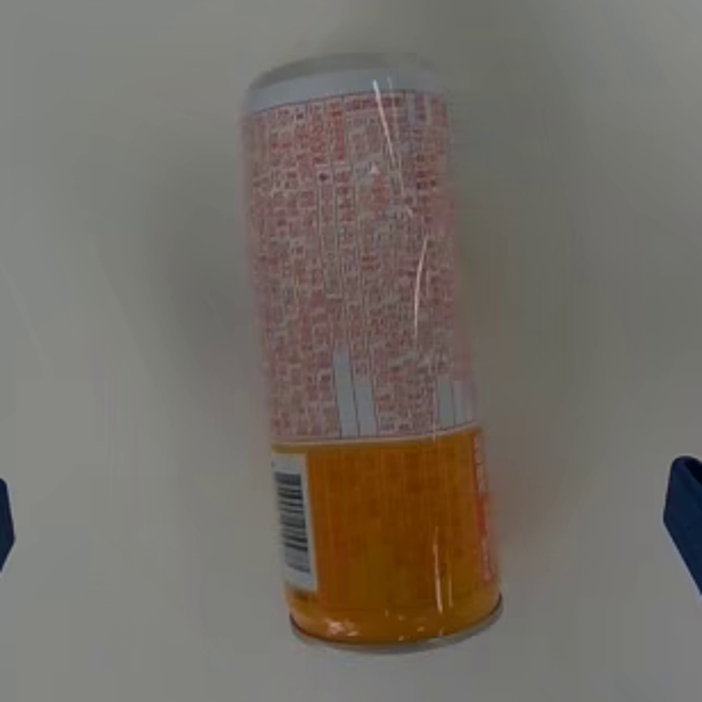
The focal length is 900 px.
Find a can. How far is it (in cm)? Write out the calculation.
Location: (368, 349)
Endpoints: (333, 60), (399, 645)
Size in the image = √((399 − 333)² + (645 − 60)²) = 589 px
True size ≈ 12.9 cm
Depth = focal length × true size / size in the image = 900 × 12.9 / 589 = 19.7 cm
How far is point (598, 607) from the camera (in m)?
0.225
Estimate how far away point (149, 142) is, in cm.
27.3
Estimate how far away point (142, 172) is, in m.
0.274
